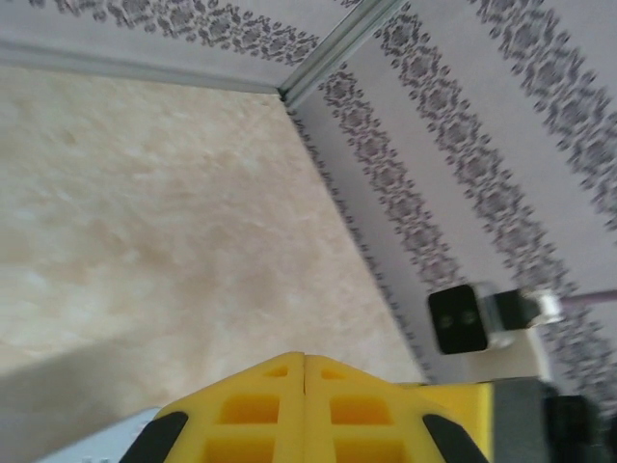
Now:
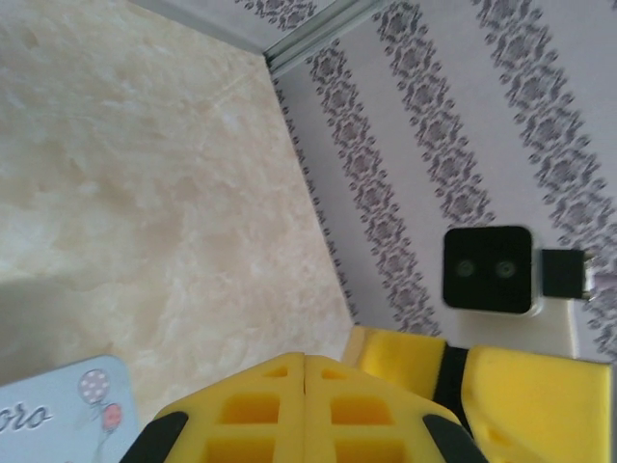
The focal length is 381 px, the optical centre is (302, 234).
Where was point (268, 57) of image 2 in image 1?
[282, 92]
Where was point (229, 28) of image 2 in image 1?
[241, 76]
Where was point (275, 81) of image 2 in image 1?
[293, 112]
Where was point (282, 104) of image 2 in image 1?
[303, 133]
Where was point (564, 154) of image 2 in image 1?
[595, 136]
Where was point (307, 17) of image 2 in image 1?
[311, 49]
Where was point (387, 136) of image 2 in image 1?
[407, 146]
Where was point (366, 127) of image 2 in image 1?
[386, 141]
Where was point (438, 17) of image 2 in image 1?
[438, 22]
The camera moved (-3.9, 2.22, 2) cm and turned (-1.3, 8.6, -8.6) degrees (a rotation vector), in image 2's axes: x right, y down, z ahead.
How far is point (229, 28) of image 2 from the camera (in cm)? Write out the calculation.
Match in image 1: (241, 76)
Lens distortion: small
With the camera's turn undone = (241, 76) rotated by (1.3, -8.6, 8.6) degrees = (206, 49)
Shift in x = 206 - 229 = -23 px
Pixels from centre = 206 - 302 = -96 px
Depth = (focal length · move right - pixels from centre · move ahead) / shift = (381 · (-3.9) - (-96) · 2) / (-23) = (-1485.9 - (-192)) / (-23) = -1293.9 / (-23) = 56.3 cm
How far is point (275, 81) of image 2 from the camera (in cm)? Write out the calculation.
Match in image 1: (293, 112)
Lens distortion: small
With the camera's turn undone = (293, 112) rotated by (1.3, -8.6, 8.6) degrees = (255, 97)
Shift in x = 255 - 275 = -20 px
Pixels from centre = 255 - 302 = -47 px
Depth = (focal length · move right - pixels from centre · move ahead) / shift = (381 · (-3.9) - (-47) · 2) / (-20) = (-1485.9 - (-94)) / (-20) = -1391.9 / (-20) = 69.6 cm
